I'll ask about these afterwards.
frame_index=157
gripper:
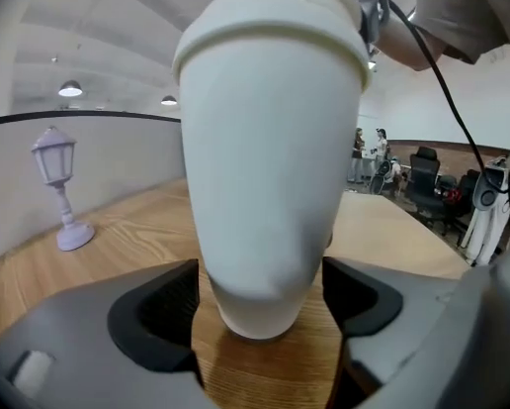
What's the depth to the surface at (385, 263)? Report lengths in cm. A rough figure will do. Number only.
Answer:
17
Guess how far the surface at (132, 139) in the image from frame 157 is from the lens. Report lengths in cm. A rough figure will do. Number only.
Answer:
38
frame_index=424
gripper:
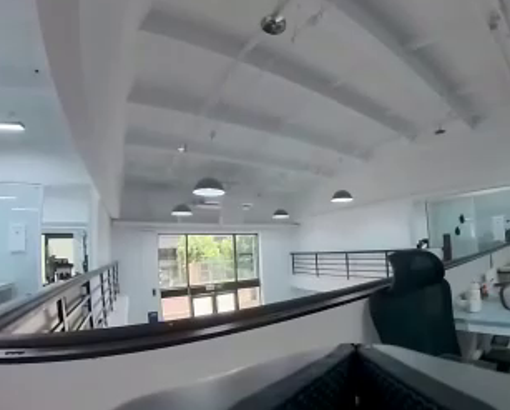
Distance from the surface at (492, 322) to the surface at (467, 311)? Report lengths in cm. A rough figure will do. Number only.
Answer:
21
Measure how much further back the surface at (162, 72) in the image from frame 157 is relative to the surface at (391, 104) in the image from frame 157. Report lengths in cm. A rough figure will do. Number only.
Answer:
50
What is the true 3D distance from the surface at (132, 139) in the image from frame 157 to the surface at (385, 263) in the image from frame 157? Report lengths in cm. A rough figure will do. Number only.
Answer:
68
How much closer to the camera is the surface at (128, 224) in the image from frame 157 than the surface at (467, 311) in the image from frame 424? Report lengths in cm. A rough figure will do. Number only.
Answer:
73
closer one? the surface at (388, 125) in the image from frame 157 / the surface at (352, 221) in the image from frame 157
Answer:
surface at (352, 221) in the image from frame 157
